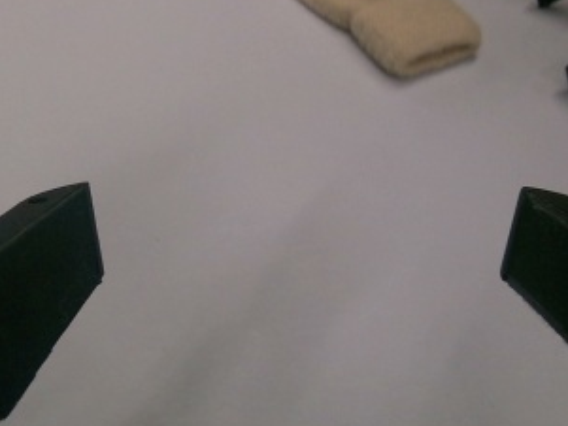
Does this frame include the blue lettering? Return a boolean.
false

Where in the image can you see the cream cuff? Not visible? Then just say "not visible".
<414, 27>

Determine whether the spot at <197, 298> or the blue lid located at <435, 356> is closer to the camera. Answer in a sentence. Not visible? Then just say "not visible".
not visible

